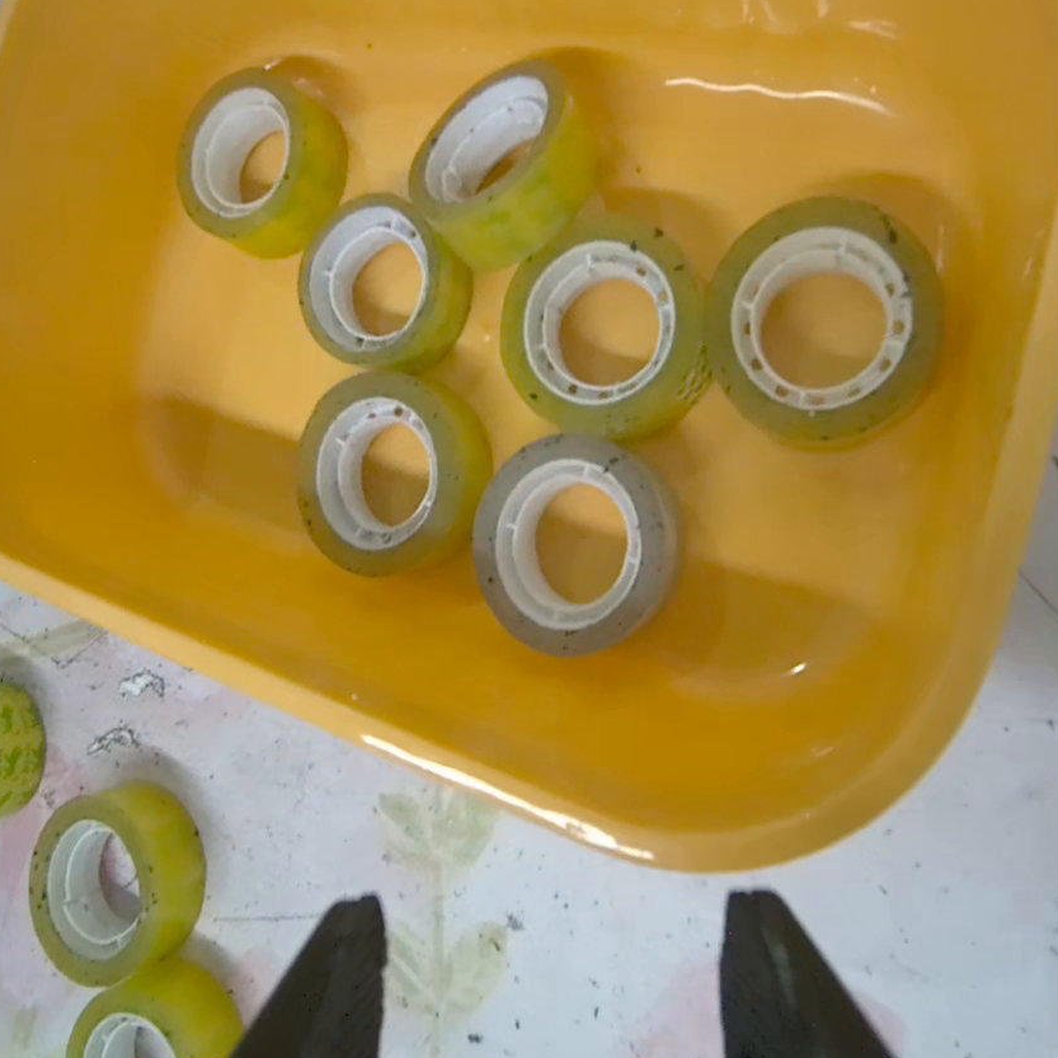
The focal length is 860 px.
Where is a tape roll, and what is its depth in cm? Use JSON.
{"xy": [103, 930], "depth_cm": 24.7}
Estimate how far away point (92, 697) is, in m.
0.270
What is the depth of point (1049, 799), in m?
0.174
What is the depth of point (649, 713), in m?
0.186
